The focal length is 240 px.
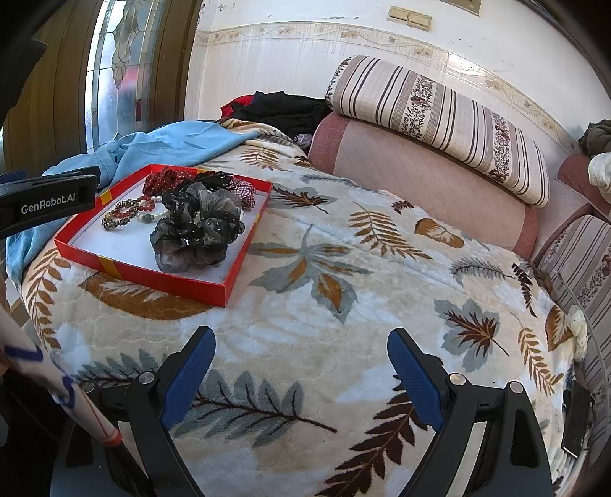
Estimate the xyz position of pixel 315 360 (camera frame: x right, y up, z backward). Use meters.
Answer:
(0.012, -0.083, -0.191)

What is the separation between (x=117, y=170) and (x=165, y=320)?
365mm

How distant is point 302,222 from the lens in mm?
357

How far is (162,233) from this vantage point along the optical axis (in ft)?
0.661

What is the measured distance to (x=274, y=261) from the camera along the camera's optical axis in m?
0.283

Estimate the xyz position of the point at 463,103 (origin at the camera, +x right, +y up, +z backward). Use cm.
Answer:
(50.3, 50.0, -46.6)

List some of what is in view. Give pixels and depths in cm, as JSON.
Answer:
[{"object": "shallow red box", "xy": [153, 277], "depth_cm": 19.0}, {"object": "striped cushion", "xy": [439, 111], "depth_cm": 46.0}, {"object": "pink headboard", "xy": [420, 180], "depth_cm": 55.7}, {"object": "grey-black gauze scrunchie", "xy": [199, 229], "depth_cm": 21.3}]

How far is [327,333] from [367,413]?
0.286 ft

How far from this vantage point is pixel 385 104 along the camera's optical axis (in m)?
0.483

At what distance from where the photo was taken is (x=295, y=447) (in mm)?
129

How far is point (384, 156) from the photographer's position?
576mm

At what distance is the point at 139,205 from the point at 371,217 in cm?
40.9

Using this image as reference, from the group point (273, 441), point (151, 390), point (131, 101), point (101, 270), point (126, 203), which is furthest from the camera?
point (131, 101)

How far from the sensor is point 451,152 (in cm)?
47.4

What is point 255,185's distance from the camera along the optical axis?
39.4 centimetres

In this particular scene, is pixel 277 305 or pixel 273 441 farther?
pixel 277 305

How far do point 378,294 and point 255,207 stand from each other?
226 millimetres

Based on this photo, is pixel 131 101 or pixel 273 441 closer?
pixel 273 441
